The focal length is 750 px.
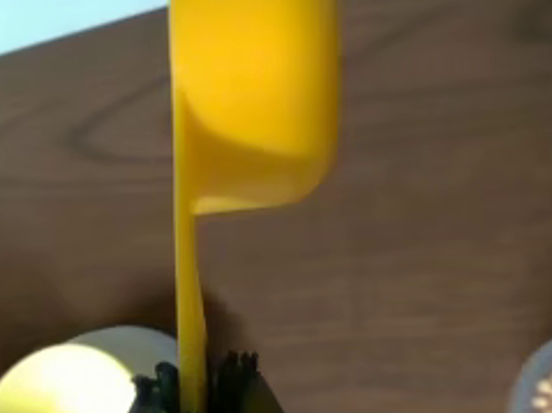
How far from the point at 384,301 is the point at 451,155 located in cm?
9.5

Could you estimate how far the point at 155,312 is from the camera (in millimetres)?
492

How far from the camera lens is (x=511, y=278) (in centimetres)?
42.0

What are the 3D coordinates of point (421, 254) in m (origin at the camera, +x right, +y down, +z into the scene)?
(0.081, 0.027, 0.442)

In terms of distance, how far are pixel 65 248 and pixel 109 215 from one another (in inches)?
1.65

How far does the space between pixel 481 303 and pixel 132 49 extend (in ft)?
1.071

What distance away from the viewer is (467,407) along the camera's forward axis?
0.406 m

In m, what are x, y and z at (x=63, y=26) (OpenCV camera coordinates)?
(-0.178, -0.151, 0.604)

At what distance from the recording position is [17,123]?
1.975 ft

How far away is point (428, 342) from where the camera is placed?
16.71 inches

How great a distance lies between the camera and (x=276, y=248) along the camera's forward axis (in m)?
0.477

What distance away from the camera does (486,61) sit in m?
0.470

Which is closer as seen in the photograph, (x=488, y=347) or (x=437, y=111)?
(x=488, y=347)

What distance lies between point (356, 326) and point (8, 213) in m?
0.293

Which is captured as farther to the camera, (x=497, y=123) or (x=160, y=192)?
(x=160, y=192)

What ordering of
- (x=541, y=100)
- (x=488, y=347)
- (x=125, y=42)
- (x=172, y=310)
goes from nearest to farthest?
1. (x=488, y=347)
2. (x=541, y=100)
3. (x=172, y=310)
4. (x=125, y=42)

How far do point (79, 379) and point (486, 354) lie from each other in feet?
0.719

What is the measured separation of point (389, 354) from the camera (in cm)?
42.9

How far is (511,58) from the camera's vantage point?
465mm

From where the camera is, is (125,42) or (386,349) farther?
(125,42)

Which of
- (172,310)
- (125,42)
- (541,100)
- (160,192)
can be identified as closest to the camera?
(541,100)

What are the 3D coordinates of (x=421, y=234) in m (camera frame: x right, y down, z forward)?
(0.082, 0.015, 0.447)

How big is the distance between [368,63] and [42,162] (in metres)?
0.263
